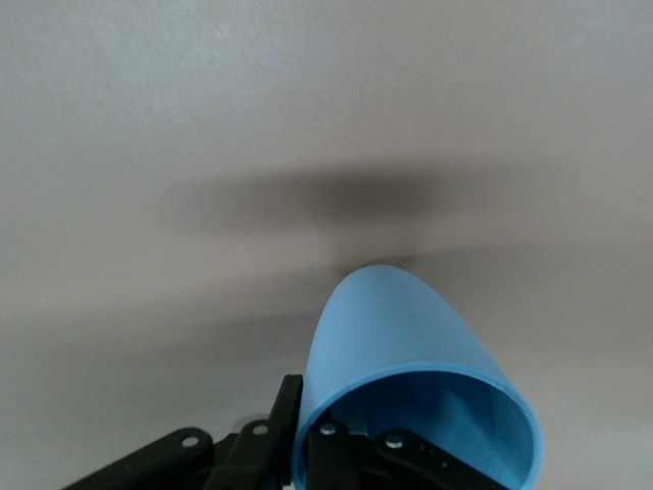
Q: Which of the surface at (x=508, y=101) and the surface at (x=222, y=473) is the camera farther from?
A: the surface at (x=508, y=101)
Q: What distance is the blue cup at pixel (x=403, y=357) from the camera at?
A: 11.1 cm
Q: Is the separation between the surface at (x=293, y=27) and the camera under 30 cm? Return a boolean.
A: true
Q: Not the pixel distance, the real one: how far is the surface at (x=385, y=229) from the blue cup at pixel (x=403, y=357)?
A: 12.4 cm
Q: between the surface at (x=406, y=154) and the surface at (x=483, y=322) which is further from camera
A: the surface at (x=483, y=322)
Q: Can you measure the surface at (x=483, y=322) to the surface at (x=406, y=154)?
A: 12.2 cm
